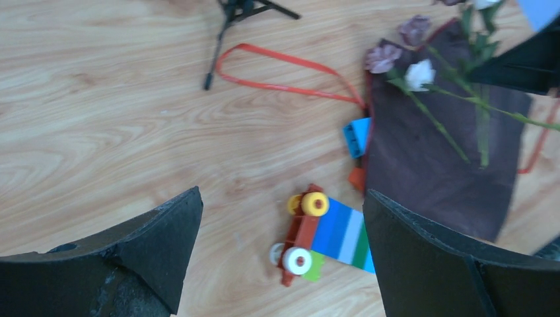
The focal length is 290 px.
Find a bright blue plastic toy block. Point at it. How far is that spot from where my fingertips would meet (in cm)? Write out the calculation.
Where the fingertips would meet: pixel (282, 194), depth ≈ 14.9 cm
Bright blue plastic toy block: pixel (356, 130), depth ≈ 38.6 cm
Ahead = object depth - fingertip depth = 38.6 - 14.9 = 23.7 cm
Right of the fingertips ≈ 9.8 cm
Down from the fingertips ≈ -5.9 cm
Distance = √(ahead² + right² + down²) = √(23.7² + 9.8² + (-5.9)²) = 26.3 cm
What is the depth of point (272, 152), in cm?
38.1
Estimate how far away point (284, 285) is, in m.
0.314
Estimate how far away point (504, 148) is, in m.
0.472
